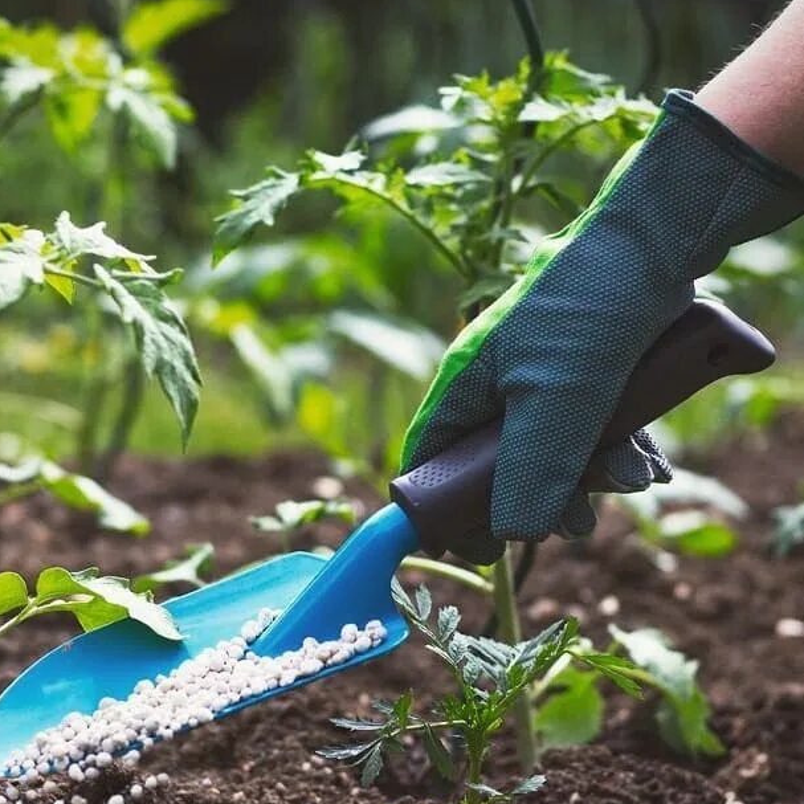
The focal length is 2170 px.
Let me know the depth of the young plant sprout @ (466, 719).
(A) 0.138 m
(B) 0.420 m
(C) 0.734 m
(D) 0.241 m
C

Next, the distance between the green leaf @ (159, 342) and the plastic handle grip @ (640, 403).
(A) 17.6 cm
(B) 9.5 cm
A

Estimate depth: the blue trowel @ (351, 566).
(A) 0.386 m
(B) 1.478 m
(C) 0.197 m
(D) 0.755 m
D

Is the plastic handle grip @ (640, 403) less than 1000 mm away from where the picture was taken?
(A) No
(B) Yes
B

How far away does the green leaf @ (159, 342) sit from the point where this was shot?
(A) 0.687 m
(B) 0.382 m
A

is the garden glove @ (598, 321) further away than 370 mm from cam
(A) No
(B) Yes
B

